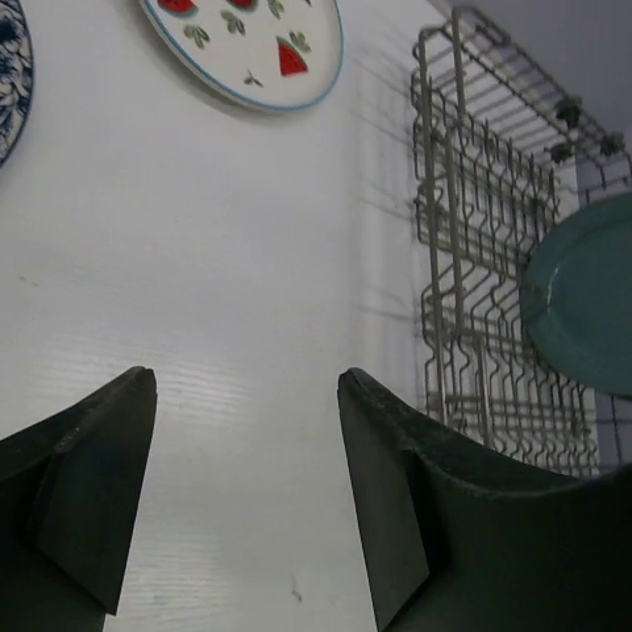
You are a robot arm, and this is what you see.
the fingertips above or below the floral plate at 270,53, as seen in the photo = below
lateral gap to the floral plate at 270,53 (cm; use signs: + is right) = 1.0
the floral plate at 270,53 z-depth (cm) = 40.7
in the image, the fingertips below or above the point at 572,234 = below
